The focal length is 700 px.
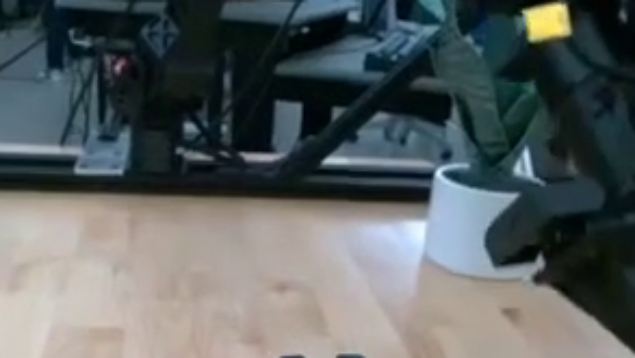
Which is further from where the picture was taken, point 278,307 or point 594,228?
point 278,307

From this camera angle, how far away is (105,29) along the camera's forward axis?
4.557 ft

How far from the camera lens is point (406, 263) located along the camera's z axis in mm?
630

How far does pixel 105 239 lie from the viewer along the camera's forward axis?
0.610 metres

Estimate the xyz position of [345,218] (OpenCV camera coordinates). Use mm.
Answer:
(27, 41, 730)

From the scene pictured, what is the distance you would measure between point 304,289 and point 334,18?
111.3cm

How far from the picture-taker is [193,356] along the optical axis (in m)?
0.442

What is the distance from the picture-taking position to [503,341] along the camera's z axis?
0.508 metres

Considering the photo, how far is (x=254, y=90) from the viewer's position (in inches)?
50.29

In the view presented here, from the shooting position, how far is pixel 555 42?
0.397 metres

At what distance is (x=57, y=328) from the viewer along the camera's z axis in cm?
45.5

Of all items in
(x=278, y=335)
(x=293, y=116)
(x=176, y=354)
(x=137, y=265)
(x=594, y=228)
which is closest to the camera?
(x=594, y=228)

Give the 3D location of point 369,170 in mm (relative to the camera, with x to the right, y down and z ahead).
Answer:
(60, -9, 854)

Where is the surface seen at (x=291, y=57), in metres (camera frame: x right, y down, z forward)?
(-0.054, -0.230, 1.381)

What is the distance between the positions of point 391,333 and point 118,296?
204 millimetres

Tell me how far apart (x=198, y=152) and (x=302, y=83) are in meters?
0.513

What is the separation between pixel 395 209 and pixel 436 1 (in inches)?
9.19

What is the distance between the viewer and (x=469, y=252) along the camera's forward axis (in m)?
0.614

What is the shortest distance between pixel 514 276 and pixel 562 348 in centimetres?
12.0

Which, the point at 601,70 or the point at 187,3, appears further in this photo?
the point at 187,3

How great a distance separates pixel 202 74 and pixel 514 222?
45.0 cm

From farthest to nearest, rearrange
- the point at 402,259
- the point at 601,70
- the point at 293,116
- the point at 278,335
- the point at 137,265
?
the point at 293,116
the point at 402,259
the point at 137,265
the point at 278,335
the point at 601,70
